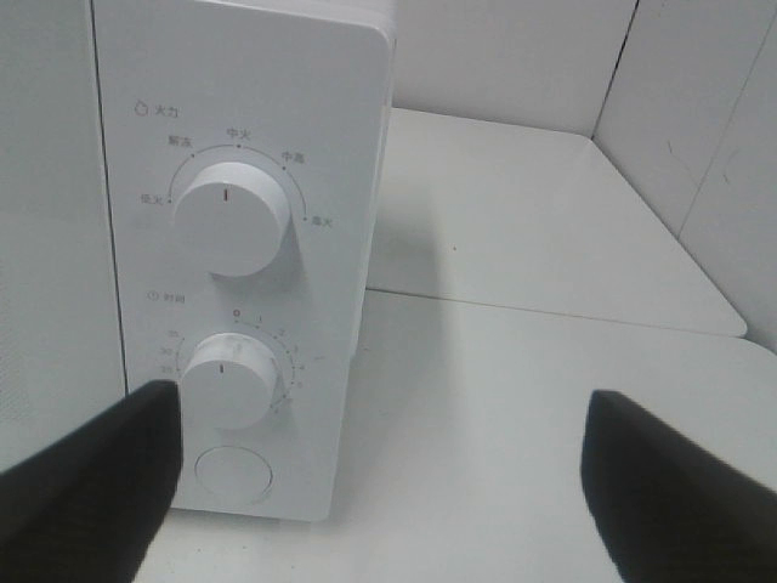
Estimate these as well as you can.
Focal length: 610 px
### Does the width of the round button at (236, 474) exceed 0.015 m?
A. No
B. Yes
B

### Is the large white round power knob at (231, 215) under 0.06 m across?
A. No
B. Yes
B

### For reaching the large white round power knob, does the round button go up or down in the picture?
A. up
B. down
A

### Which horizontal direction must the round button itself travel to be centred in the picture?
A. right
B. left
A

